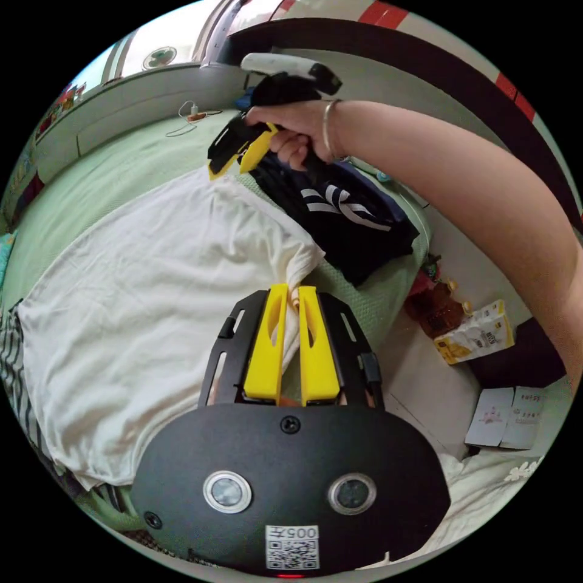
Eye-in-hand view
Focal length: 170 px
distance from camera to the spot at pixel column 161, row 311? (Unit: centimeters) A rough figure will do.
15 centimeters
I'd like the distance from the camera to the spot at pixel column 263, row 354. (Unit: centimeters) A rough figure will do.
8 centimeters
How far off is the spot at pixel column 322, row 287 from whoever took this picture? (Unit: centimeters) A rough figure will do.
22 centimeters
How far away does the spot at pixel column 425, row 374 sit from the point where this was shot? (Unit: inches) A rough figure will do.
32 inches
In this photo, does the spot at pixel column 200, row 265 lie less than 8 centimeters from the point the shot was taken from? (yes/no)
No
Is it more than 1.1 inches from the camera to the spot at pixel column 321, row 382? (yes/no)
Yes
